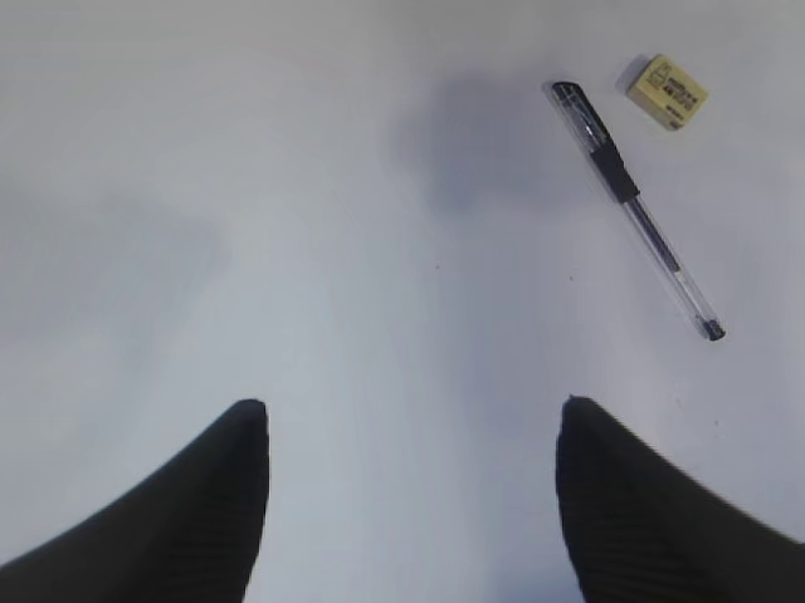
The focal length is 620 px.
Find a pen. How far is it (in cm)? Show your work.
Pixel: (635, 207)
Edges: (560, 81), (719, 339)
Apparent span = sqrt((719 - 560)^2 + (339 - 81)^2) = 303 px
Real span: about 15.1 cm
Distance from the camera = focal length * real span / apparent span = 620 * 15.1 / 303 = 30.9 cm
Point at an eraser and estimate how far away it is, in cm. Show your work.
Pixel: (667, 92)
Edges: (642, 71), (693, 114)
Apparent span = sqrt((693 - 642)^2 + (114 - 71)^2) = 67 px
Real span: about 3.3 cm
Distance from the camera = focal length * real span / apparent span = 620 * 3.3 / 67 = 30.5 cm
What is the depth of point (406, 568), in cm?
30.2
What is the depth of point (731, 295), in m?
0.318
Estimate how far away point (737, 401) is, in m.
0.317
